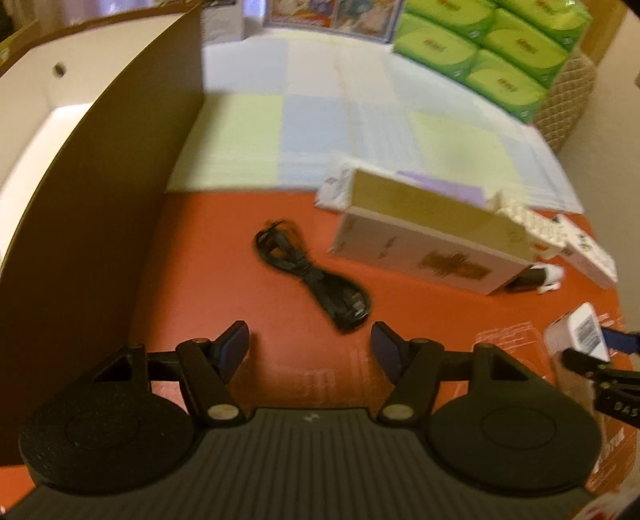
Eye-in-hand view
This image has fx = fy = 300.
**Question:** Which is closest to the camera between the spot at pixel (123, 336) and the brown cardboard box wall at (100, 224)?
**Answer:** brown cardboard box wall at (100, 224)

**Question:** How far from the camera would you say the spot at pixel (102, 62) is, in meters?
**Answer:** 0.215

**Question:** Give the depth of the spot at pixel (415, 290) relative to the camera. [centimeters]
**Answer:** 21.2

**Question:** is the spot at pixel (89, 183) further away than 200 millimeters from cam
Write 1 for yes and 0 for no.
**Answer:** 0

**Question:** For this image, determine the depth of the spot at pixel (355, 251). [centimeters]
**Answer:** 20.3

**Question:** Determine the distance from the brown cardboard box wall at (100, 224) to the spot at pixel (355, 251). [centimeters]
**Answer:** 16.0

